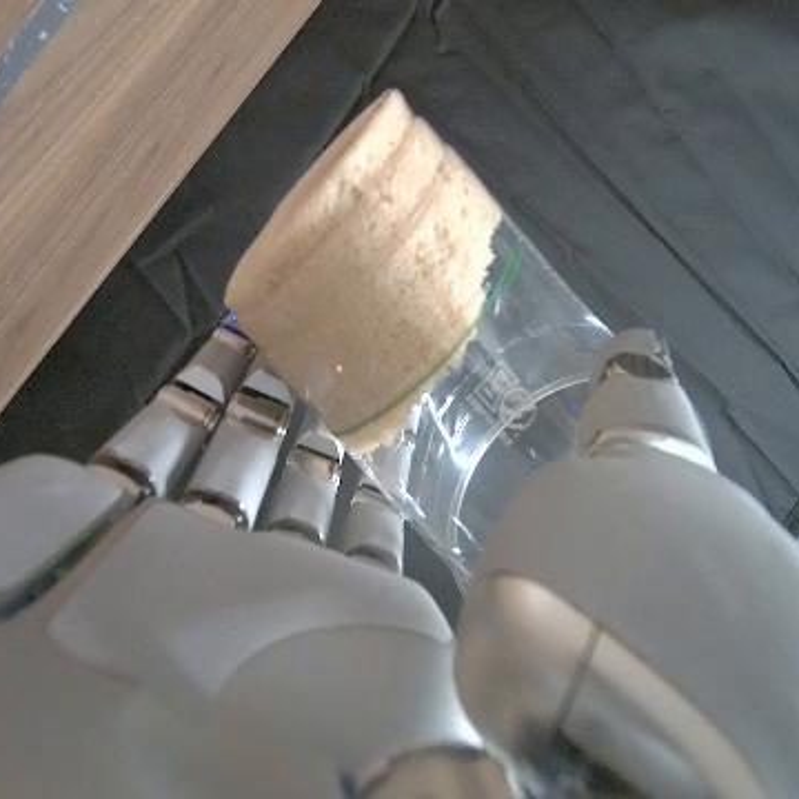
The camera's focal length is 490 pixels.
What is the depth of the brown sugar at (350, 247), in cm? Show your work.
Real size ≈ 4.5 cm
Endpoints: (292, 189), (458, 355)
Apparent size = √((458 - 292)² + (355 - 189)²) = 235 px
Depth = focal length × real size / apparent size = 490 × 4.5 / 235 = 9.4 cm
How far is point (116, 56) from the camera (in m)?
0.285
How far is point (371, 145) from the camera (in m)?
0.094
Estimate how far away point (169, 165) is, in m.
0.439
